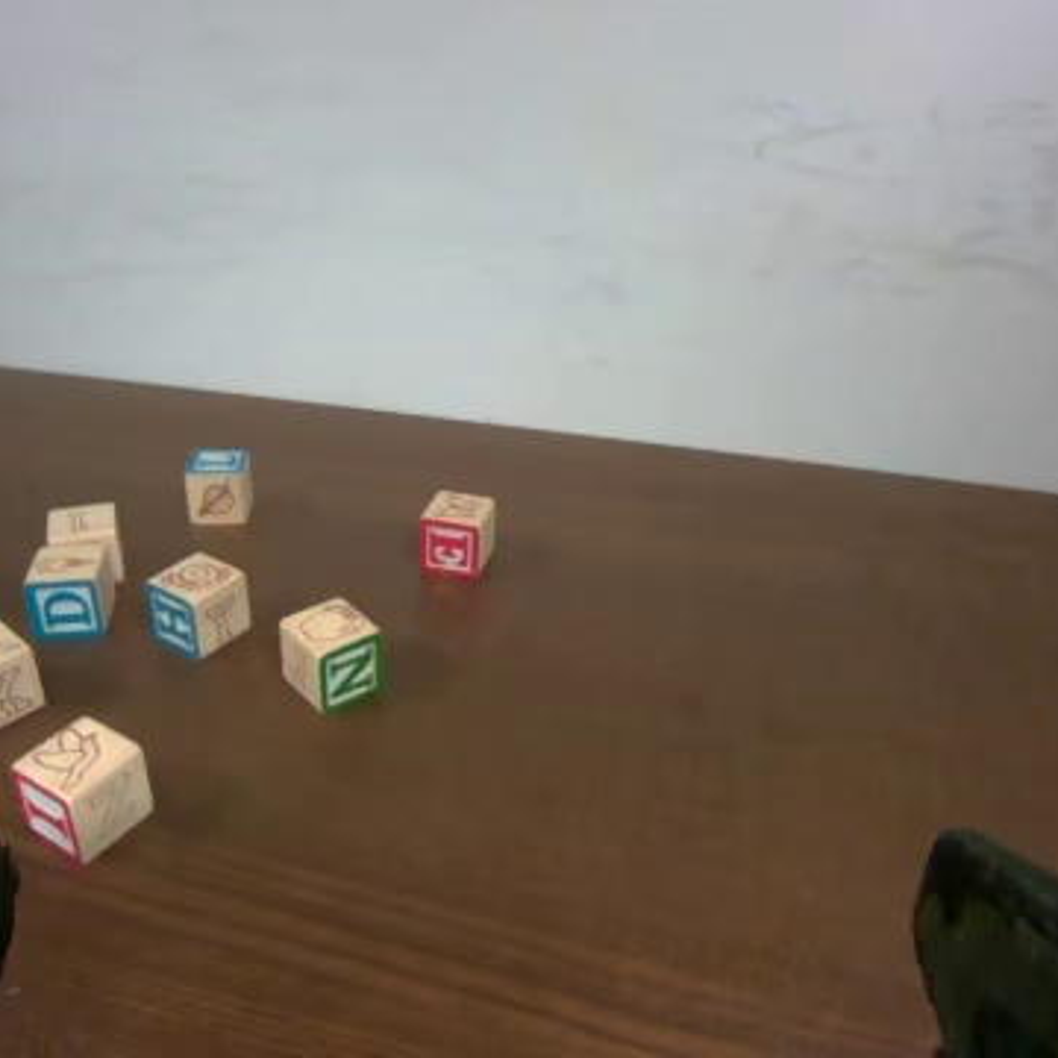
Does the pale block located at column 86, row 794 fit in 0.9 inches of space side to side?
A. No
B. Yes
A

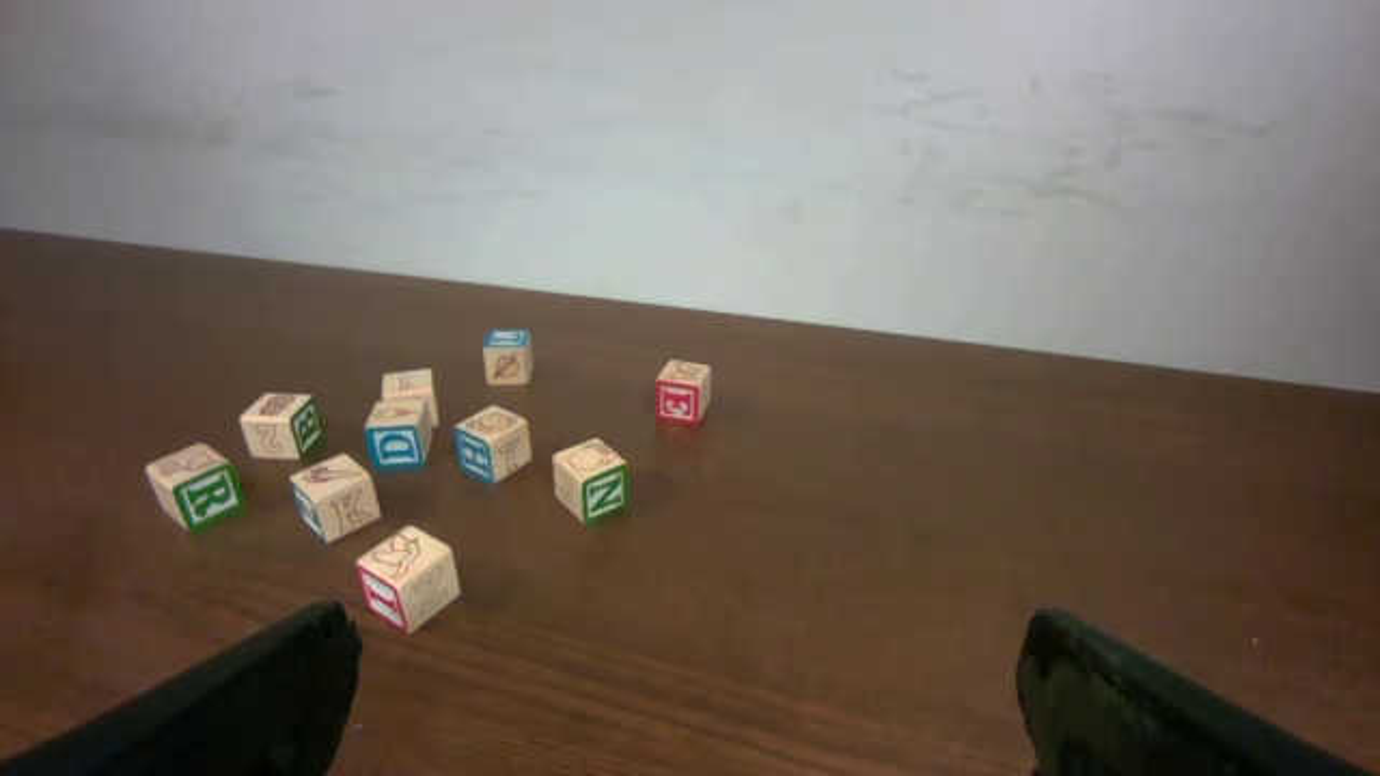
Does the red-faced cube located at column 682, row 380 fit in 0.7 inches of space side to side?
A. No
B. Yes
A

